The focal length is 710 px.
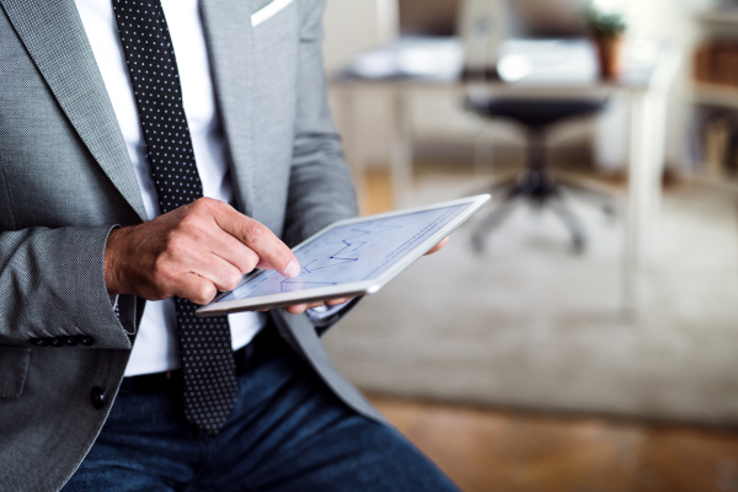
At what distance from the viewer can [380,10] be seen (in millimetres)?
4211

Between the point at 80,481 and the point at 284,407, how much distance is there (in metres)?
0.28

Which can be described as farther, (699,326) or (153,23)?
(699,326)

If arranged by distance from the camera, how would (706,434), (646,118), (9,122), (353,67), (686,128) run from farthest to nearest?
(686,128), (353,67), (646,118), (706,434), (9,122)

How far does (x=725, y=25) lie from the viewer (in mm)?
3711

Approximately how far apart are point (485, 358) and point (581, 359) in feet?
1.01

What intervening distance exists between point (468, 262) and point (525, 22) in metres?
1.03

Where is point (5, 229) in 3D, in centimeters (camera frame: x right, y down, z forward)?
(-44, -2, 87)

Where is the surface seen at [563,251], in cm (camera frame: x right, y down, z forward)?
(87, 2, 318)

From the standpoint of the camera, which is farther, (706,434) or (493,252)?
(493,252)

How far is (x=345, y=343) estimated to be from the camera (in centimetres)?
255

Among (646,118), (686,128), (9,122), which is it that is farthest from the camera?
(686,128)

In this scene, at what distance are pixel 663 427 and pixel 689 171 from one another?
214 centimetres

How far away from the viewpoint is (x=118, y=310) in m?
0.85

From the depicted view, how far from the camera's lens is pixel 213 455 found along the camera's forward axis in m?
0.95

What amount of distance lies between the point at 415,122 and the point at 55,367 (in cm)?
385

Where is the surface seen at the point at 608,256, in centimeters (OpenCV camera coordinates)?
(105, 5, 312)

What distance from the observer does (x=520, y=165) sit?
14.5 feet

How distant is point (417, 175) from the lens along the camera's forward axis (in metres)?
4.36

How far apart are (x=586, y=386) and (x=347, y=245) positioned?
1557mm

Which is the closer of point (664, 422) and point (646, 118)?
point (664, 422)

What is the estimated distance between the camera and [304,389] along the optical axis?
3.40 ft

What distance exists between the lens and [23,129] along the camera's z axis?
2.67 ft
